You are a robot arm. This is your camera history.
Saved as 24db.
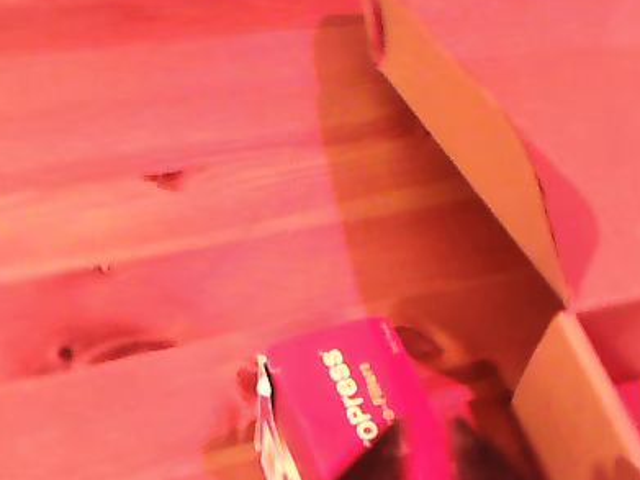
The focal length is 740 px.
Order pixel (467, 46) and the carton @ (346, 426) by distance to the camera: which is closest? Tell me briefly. Going with the carton @ (346, 426).
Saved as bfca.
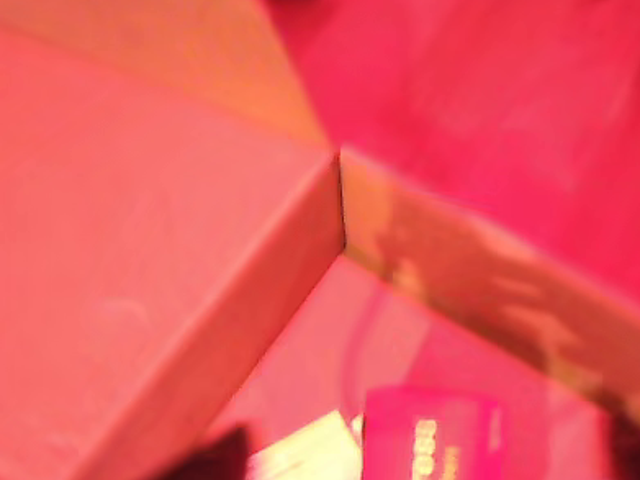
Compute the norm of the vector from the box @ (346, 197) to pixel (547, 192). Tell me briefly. ~99 mm
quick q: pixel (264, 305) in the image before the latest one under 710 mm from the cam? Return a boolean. true
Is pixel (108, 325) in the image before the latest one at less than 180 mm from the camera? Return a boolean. false
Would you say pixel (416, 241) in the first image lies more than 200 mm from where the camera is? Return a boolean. true
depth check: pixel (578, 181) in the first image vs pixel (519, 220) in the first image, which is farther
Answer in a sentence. I'd go with pixel (578, 181) in the first image.
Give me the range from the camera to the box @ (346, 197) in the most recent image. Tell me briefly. Looks like 283 mm.
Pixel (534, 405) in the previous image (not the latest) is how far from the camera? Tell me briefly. Approximately 258 mm.
